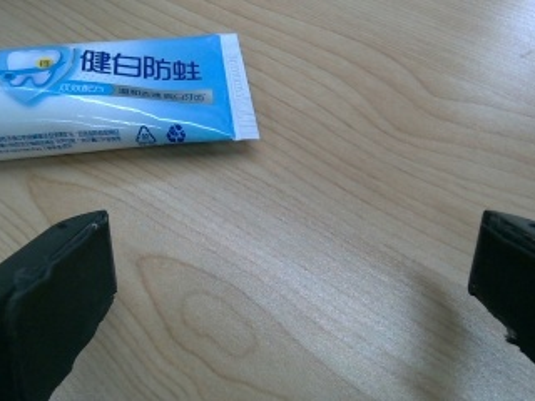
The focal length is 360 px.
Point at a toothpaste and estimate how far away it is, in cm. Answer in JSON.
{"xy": [72, 92], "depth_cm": 12.1}
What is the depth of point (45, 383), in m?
0.062
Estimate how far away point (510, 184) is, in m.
0.125
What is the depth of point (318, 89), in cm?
15.1
